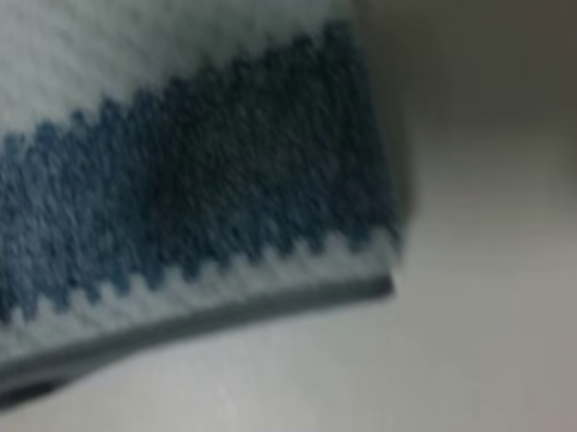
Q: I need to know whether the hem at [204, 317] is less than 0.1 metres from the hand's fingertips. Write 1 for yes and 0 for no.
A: 1
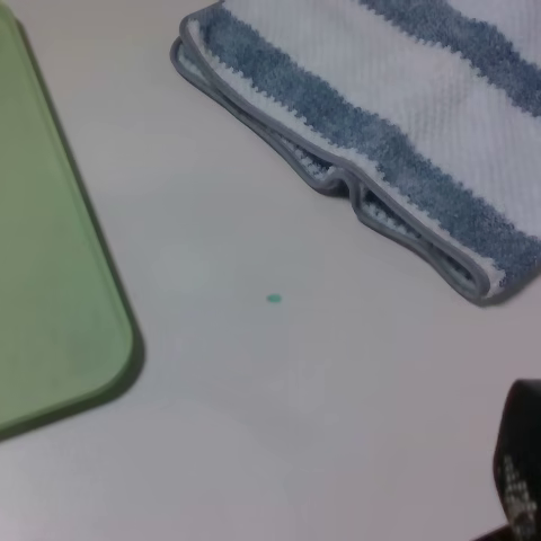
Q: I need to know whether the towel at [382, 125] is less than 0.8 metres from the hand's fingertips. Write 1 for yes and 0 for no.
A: 1
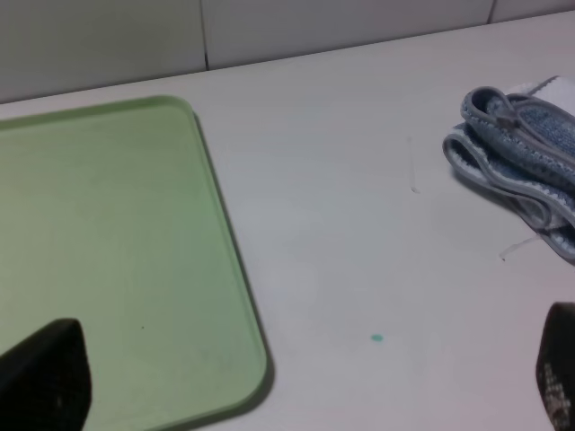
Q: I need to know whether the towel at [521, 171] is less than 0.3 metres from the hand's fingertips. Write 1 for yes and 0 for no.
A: 0
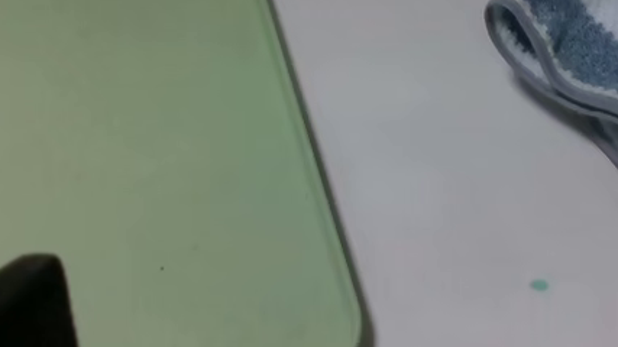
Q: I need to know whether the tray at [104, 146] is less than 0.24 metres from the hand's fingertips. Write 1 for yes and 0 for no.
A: 0
